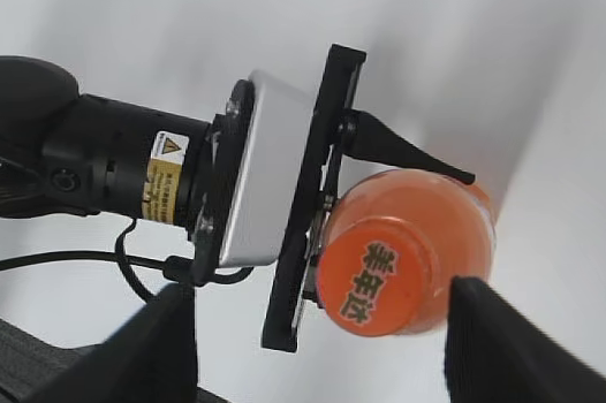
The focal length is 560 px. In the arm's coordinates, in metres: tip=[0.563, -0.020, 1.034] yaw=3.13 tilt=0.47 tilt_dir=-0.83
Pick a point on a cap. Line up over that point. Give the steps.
Cap: pixel (375, 276)
Where the gripper would land: (354, 295)
Offset right in the image ≈ 0.005 m
Offset up in the image ≈ 0.005 m
Image right, in the arm's axes = (cos(yaw), sin(yaw)) = (cos(3.13), sin(3.13)) = (-1.000, 0.012)
Image up, in the arm's axes = (-sin(yaw), cos(yaw)) = (-0.012, -1.000)
Move = offset right × image right + offset up × image up = 0.005 × (-1.000, 0.012) + 0.005 × (-0.012, -1.000) = (-0.005, -0.005) m
Target = tip + move = (0.563, -0.020) + (-0.005, -0.005) = (0.558, -0.025) m
Length of the move = √((-0.005)² + (-0.005)²) = 0.007 m
Already lined up (within 0.02 m)? 0.007 < 0.02, so yes
